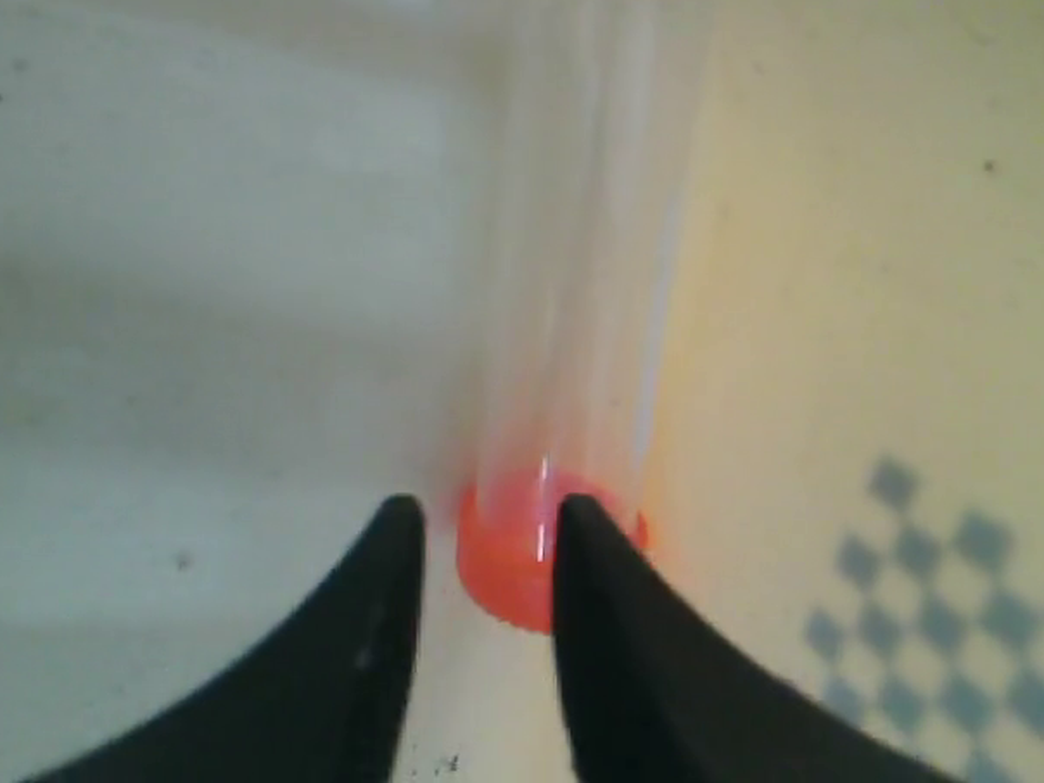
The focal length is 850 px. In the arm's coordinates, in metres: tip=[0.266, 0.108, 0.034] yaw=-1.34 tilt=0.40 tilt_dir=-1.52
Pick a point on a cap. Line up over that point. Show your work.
Cap: at (505, 572)
Spot straight below the gripper: (414, 431)
Gap right in the image ≈ 0.010 m
Gap up in the image ≈ -0.021 m
Image right, in the arm's axes = (cos(yaw), sin(yaw)) = (cos(-1.34), sin(-1.34)) = (0.229, -0.973)
Image up, in the arm's axes = (-sin(yaw), cos(yaw)) = (0.973, 0.229)
Move = gap right × image right + gap up × image up = 0.010 × (0.229, -0.973) + (-0.021) × (0.973, 0.229) = (-0.018, -0.015) m
New position = tip + move = (0.266, 0.108) + (-0.018, -0.015) = (0.248, 0.093) m
Length of the move = √((-0.018)² + (-0.015)²) = 0.023 m
Lined up to begin with (within 0.02 m)? 0.023 ≥ 0.02, so no
